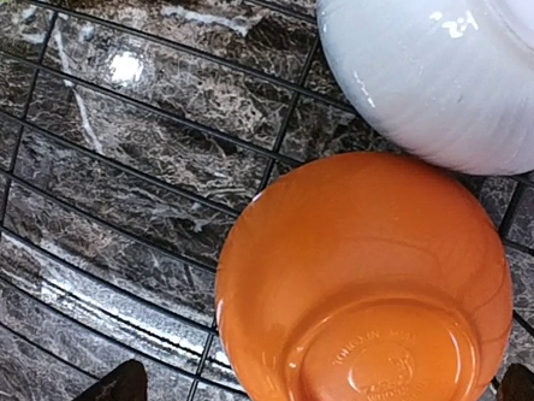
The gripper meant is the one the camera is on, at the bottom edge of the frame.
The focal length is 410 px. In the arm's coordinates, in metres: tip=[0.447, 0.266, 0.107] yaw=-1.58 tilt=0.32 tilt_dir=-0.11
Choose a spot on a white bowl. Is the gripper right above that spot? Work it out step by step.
White bowl: pixel (479, 15)
Going straight down, the gripper lands at: (322, 369)
Error right in the picture ≈ 0.036 m
Error up in the picture ≈ 0.090 m
Picture right, in the arm's axes = (cos(yaw), sin(yaw)) = (cos(-1.58), sin(-1.58)) = (-0.009, -1.000)
Picture up, in the arm's axes = (-sin(yaw), cos(yaw)) = (1.000, -0.009)
Move = error right × picture right + error up × picture up = 0.036 × (-0.009, -1.000) + 0.090 × (1.000, -0.009) = (0.090, -0.037) m
Goal = tip + move = (0.447, 0.266) + (0.090, -0.037) = (0.537, 0.229) m
Distance to move = √(0.090² + (-0.037)²) = 0.097 m
Lined up (within 0.02 m)? 0.097 ≥ 0.02, so no
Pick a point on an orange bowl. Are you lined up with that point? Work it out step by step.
Orange bowl: pixel (363, 284)
Going straight down, the gripper lands at: (322, 369)
Error right in the picture ≈ 0.011 m
Error up in the picture ≈ 0.024 m
Picture right, in the arm's axes = (cos(yaw), sin(yaw)) = (cos(-1.58), sin(-1.58)) = (-0.009, -1.000)
Picture up, in the arm's axes = (-sin(yaw), cos(yaw)) = (1.000, -0.009)
Move = error right × picture right + error up × picture up = 0.011 × (-0.009, -1.000) + 0.024 × (1.000, -0.009) = (0.024, -0.011) m
Goal = tip + move = (0.447, 0.266) + (0.024, -0.011) = (0.471, 0.255) m
Distance to move = √(0.024² + (-0.011)²) = 0.026 m
Lined up (within 0.02 m)? 0.026 ≥ 0.02, so no
